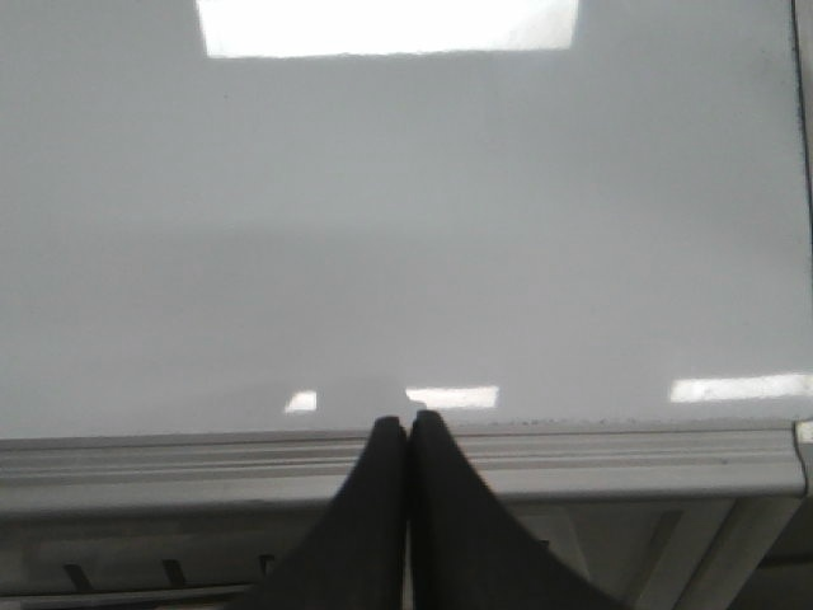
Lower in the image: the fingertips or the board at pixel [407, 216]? the fingertips
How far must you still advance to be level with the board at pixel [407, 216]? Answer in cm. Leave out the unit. 8.6
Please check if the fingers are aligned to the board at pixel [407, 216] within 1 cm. no
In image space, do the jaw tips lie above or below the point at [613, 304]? below
